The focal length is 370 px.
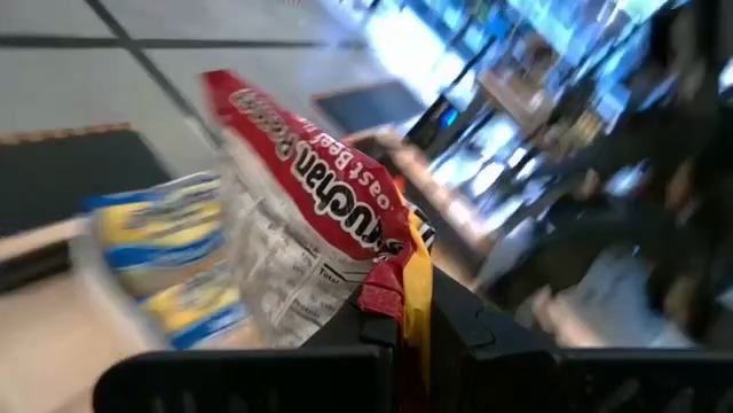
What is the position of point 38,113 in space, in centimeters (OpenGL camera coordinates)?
(-115.3, 34.1, -127.3)

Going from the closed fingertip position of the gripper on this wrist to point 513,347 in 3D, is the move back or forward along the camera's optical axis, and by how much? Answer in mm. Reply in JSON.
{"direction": "back", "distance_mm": 52}

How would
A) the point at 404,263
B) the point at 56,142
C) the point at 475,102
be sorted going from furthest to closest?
the point at 475,102, the point at 56,142, the point at 404,263

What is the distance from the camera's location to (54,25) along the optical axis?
1551mm

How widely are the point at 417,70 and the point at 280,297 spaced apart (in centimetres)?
401.4

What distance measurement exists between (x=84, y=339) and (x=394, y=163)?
53.9 centimetres

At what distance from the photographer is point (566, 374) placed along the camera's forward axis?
0.04 metres

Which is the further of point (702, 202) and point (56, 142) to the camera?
point (56, 142)

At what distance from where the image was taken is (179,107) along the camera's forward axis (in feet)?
5.54

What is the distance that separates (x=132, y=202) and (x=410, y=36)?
4.19m

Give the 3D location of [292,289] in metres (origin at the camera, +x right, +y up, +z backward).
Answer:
(-0.025, -0.025, -0.121)

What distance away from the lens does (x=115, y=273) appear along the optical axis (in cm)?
28.0

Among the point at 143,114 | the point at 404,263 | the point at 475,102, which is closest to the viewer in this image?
the point at 404,263

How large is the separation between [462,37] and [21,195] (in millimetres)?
3676

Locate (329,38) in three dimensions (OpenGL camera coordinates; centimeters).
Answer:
(-36.3, 152.4, -326.4)

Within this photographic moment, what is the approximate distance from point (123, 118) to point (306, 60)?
155.0cm

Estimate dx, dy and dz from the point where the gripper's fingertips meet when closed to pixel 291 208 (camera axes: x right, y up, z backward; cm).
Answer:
(-3.6, 2.0, -1.1)

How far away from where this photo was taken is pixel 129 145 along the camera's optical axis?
4.579 ft

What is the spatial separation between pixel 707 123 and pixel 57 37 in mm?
2096

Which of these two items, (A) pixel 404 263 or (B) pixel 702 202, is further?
(B) pixel 702 202

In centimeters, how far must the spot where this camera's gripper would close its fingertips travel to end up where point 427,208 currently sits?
58.2

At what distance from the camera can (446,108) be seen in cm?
239.5

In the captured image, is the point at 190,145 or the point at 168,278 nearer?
the point at 168,278

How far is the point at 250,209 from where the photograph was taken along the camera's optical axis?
131mm

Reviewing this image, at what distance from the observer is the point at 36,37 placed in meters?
1.46

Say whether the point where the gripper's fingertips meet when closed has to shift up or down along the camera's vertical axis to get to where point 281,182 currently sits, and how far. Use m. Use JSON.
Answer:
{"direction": "up", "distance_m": 0.028}

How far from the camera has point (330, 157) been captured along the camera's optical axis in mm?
114
